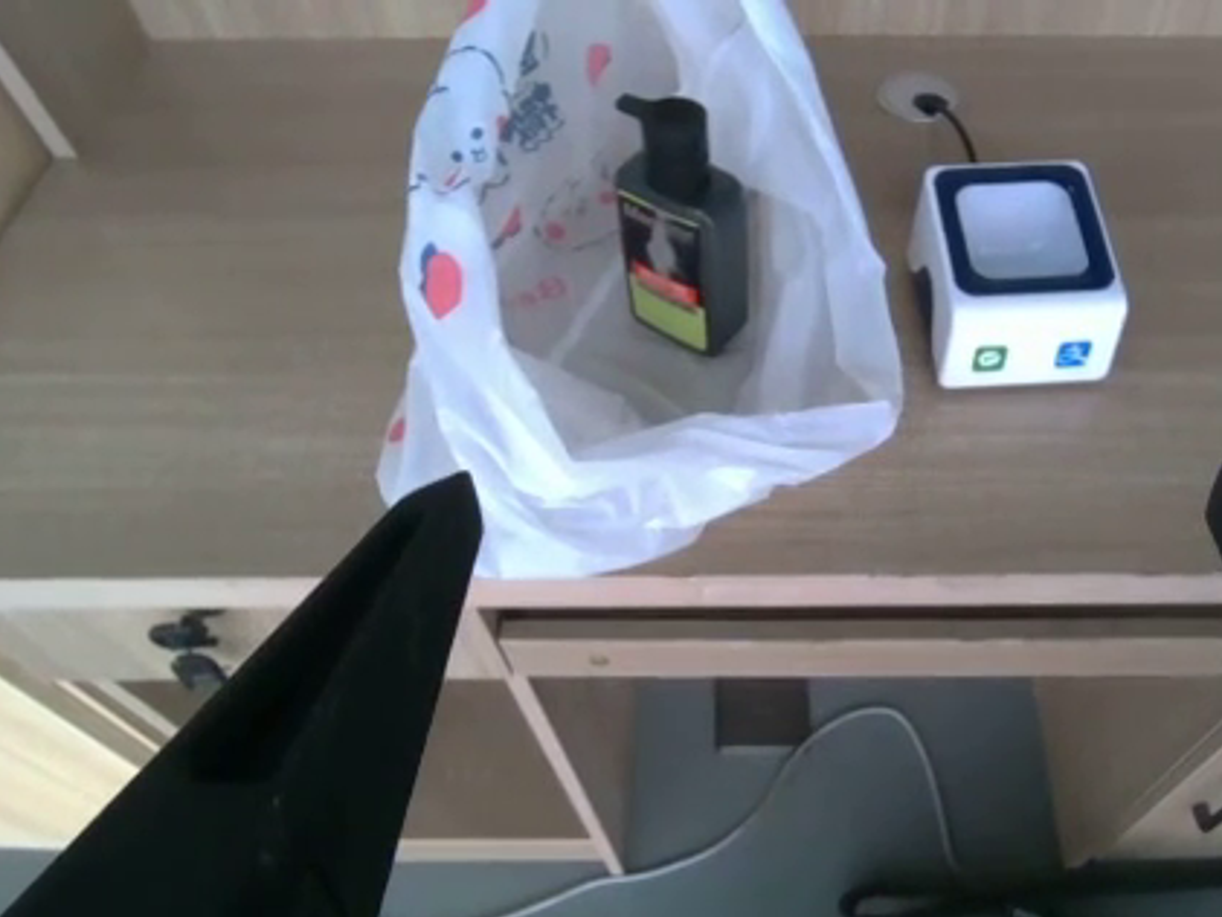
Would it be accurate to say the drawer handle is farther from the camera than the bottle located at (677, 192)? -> yes
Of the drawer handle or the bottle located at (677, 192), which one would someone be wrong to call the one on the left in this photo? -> the drawer handle
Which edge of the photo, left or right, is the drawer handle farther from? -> left
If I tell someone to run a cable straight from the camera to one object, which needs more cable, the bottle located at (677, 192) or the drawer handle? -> the drawer handle
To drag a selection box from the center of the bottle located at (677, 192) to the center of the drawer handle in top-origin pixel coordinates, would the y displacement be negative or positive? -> positive
